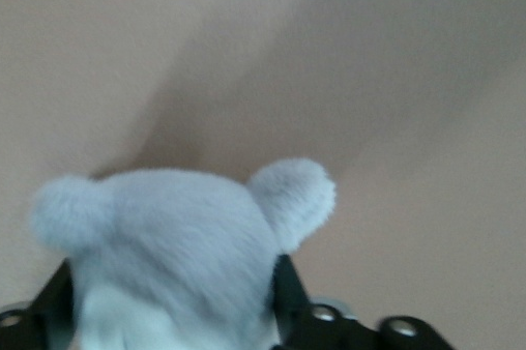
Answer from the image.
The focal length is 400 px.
Q1. my fingertips and the pale eared plush @ (x=182, y=257), less than 20 mm apart? True or false?
A1. false

